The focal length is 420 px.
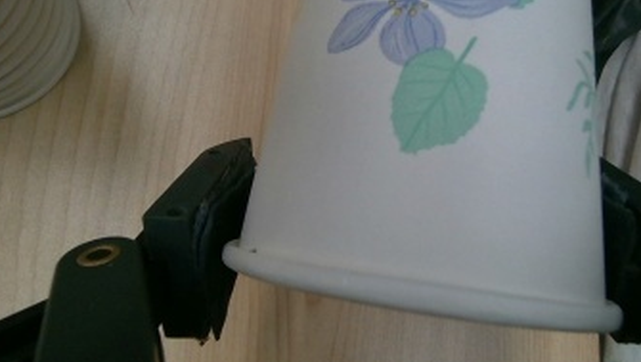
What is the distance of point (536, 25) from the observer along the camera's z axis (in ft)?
0.159

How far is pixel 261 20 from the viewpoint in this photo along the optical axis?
0.165 metres

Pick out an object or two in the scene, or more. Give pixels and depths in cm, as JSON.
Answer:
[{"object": "cup", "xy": [433, 123], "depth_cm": 4.7}]

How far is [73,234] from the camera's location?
14.5cm

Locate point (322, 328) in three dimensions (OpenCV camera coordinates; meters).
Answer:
(0.001, 0.053, 0.154)

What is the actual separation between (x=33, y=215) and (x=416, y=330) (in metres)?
0.140

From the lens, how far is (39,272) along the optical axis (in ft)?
0.466

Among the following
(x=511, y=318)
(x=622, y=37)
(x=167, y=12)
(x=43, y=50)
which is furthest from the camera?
(x=167, y=12)

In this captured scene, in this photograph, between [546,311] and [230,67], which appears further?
[230,67]

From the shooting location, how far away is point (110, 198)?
148 millimetres

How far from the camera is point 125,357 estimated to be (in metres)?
0.044

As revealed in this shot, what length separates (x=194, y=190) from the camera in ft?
0.224

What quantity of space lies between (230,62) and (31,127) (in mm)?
70

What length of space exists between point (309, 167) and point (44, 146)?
0.132m

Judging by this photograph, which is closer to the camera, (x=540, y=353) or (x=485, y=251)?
(x=485, y=251)

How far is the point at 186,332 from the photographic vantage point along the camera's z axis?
66 millimetres

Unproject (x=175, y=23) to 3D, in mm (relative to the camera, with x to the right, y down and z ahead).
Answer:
(-55, -60, 159)

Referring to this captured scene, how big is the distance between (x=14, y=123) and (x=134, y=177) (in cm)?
4.3
